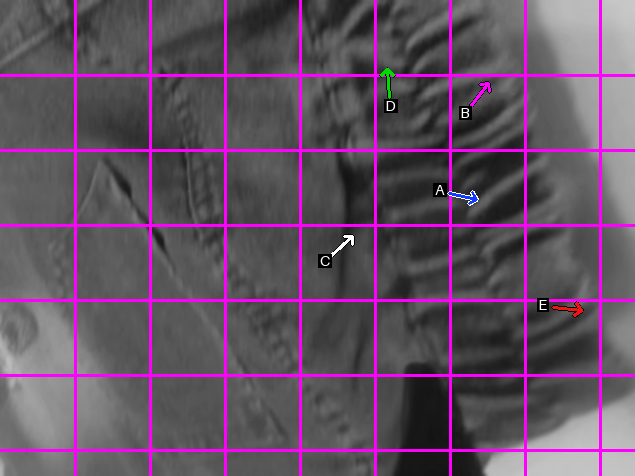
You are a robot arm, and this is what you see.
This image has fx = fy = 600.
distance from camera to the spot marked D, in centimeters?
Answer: 13.4 cm.
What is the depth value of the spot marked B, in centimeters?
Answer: 12.4 cm.
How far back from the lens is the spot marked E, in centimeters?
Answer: 12.0 cm.
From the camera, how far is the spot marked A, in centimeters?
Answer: 13.0 cm.
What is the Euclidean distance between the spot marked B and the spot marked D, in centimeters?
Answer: 2.3 cm.
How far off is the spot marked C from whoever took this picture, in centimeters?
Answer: 15.4 cm.
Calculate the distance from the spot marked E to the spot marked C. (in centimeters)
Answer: 5.7 cm.
